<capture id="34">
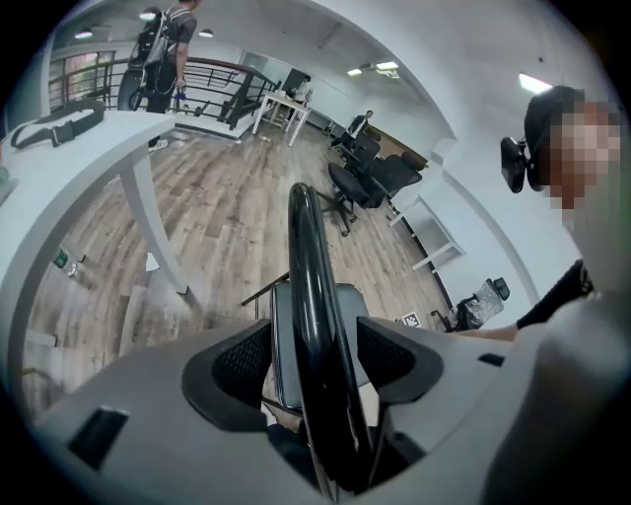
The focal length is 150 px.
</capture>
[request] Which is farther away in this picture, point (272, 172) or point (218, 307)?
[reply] point (272, 172)
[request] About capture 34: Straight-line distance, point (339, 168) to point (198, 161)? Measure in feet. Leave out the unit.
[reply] 4.8
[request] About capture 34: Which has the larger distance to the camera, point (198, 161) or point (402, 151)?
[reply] point (402, 151)
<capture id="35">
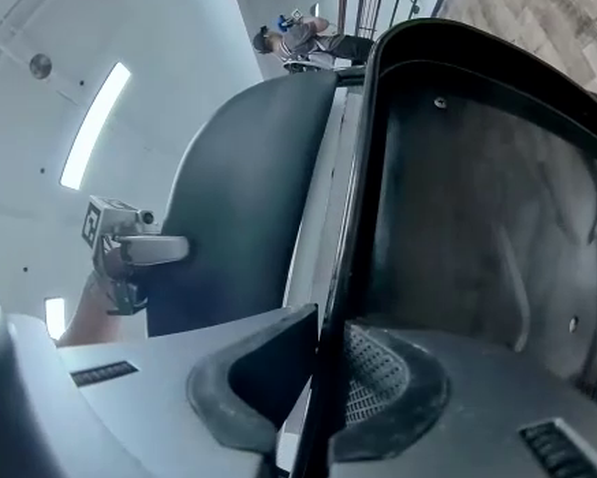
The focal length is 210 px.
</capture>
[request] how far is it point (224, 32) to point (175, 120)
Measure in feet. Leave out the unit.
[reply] 5.6
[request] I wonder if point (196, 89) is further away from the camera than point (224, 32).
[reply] Yep.
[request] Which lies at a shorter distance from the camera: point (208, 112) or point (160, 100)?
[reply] point (160, 100)
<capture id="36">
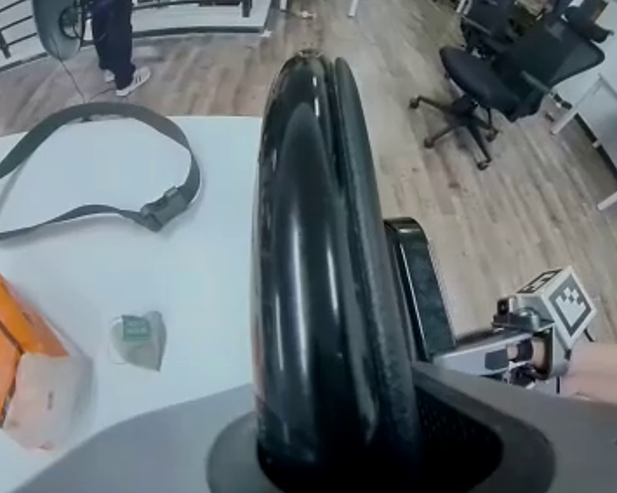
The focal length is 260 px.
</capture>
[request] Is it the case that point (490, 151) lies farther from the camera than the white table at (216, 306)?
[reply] Yep.
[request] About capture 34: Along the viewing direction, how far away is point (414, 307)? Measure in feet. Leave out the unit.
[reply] 5.0
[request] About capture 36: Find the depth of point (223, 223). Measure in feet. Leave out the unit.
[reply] 0.9
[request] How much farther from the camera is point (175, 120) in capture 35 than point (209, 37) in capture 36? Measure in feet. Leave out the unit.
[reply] 3.8
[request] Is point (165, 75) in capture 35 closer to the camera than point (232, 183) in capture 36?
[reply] Nope.
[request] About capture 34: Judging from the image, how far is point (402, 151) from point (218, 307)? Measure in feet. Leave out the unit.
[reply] 16.5
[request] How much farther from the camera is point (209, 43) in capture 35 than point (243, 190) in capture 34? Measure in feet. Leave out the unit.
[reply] 2.8
